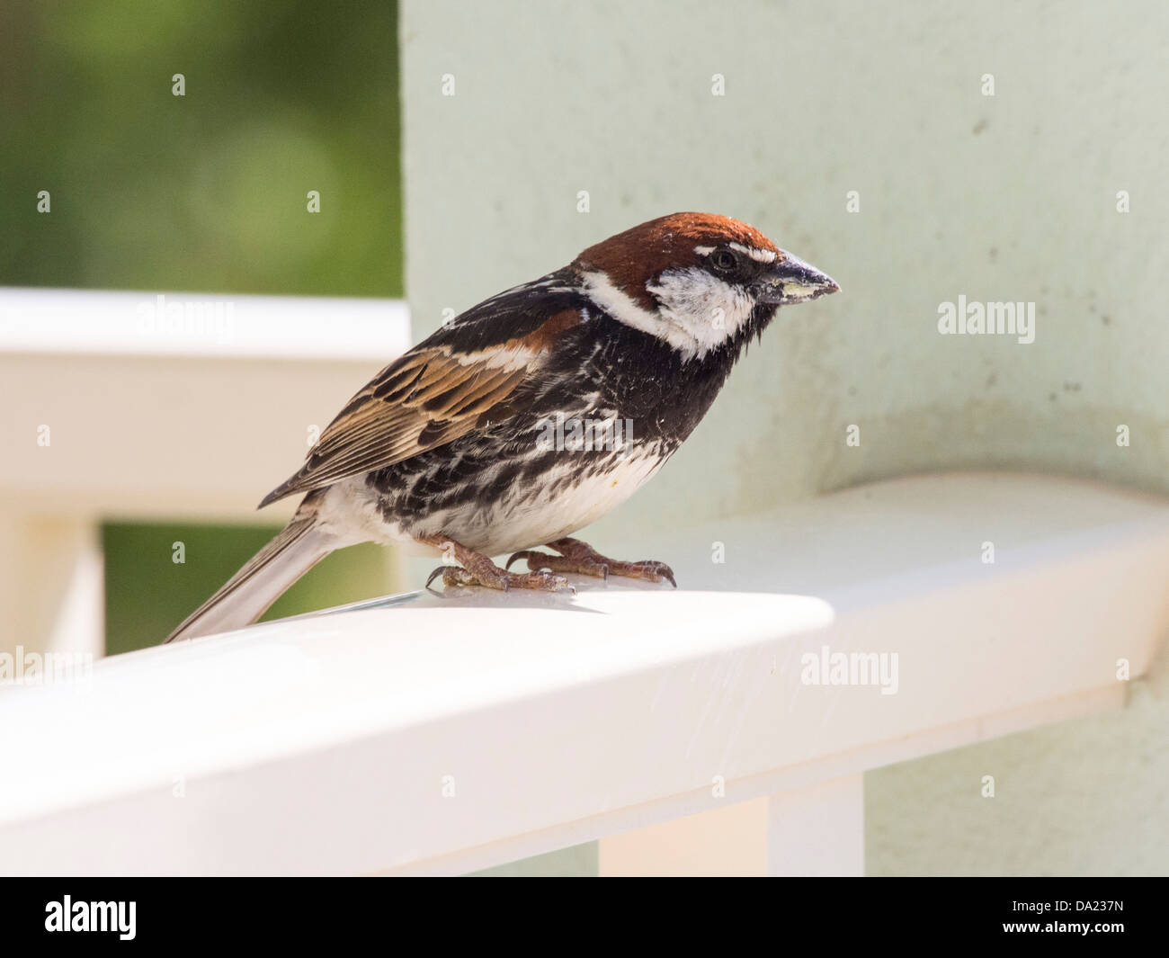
Query: Measured side to side, is the sparrow larger than 3 centimeters?
Result: yes
Query: How far into the scene is the sparrow, counting from the camera? Use cm.
Result: 43.6
Query: The sparrow — how long is it? Use cm.
Result: 13.7
